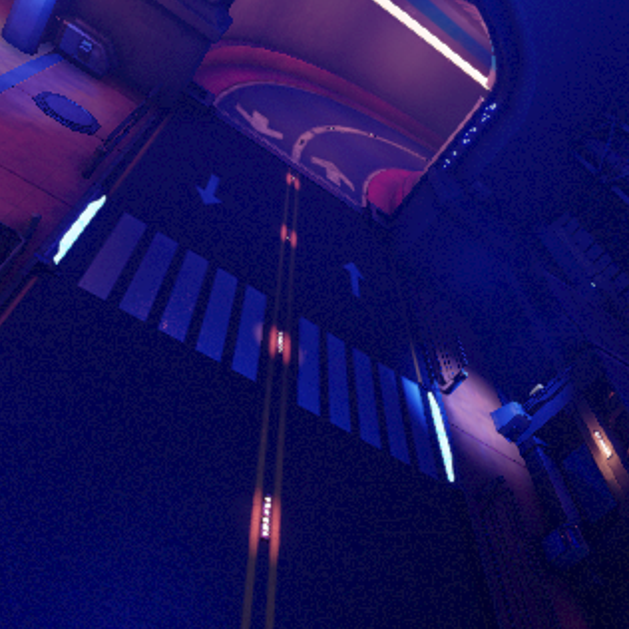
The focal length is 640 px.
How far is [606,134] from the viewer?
28.0 m

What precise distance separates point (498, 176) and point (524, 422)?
11.8 m

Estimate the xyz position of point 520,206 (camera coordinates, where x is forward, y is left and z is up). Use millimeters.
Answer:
(29678, -9593, 5025)

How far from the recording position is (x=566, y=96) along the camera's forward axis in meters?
27.2

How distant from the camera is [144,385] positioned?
13977 mm

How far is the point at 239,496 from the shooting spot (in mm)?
13214

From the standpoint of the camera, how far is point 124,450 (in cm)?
1228

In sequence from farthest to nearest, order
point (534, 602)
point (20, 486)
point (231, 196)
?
point (231, 196) > point (534, 602) > point (20, 486)

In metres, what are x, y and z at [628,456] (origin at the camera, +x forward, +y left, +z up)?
(19.43, -9.61, -4.38)

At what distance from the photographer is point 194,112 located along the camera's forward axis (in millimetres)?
29520

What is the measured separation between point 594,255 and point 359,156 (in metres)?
21.9

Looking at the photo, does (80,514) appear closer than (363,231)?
Yes

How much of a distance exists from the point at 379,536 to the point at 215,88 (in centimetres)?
2668

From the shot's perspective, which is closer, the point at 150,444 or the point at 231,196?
the point at 150,444

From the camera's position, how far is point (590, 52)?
26.2 m

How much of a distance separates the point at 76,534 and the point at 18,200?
9164 mm

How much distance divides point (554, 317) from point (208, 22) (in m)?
18.1

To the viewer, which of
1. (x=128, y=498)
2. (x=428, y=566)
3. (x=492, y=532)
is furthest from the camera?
(x=492, y=532)

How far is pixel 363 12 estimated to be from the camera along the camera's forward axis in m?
51.8

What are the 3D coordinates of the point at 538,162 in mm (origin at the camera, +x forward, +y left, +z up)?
(28606, -10042, 6802)

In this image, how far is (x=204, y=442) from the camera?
45.1 ft

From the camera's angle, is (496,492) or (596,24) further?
(596,24)

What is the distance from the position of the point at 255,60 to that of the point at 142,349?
112 ft
